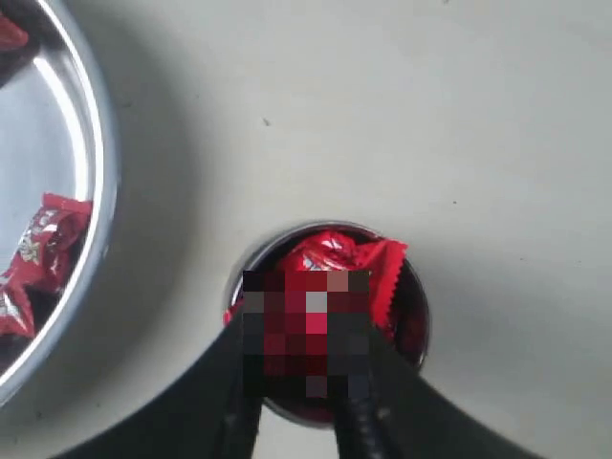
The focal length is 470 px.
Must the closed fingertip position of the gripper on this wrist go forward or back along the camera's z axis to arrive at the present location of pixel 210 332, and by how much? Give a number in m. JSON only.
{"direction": "forward", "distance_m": 0.104}

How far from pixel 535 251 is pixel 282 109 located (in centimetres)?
15.1

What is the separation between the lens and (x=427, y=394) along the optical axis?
3.05 inches

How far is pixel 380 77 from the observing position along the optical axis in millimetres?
248

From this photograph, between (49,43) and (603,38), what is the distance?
289 millimetres

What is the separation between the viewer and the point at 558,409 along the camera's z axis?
24.1 centimetres

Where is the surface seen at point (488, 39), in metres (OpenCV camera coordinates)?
(0.099, -0.092, 0.258)

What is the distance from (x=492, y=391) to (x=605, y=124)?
0.514 feet

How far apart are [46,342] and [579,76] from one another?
0.290m

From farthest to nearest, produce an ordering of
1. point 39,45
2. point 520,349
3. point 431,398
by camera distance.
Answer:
point 520,349 > point 39,45 > point 431,398

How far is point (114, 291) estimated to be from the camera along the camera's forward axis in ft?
0.725

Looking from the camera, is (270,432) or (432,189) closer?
(270,432)

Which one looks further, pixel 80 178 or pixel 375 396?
pixel 80 178

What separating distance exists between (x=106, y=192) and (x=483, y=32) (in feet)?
0.685

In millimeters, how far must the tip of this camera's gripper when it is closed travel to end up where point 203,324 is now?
117

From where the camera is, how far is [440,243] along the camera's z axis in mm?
243

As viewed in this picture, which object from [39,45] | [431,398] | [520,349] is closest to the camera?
[431,398]

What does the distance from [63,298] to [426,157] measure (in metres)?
0.180

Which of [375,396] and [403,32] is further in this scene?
[403,32]

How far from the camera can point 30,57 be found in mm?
221

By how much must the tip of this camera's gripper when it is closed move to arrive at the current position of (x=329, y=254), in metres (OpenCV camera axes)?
(0.009, -0.017, 0.032)

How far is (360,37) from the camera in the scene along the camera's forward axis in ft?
0.817

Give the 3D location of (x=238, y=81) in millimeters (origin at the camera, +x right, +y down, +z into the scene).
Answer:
(-33, -65, 239)

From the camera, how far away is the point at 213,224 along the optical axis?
0.230 m

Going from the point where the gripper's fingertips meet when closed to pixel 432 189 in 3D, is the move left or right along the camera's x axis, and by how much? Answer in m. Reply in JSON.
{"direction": "right", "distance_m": 0.067}

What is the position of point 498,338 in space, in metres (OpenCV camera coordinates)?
(0.098, 0.065, 0.241)

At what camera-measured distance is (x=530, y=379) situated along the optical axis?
241mm
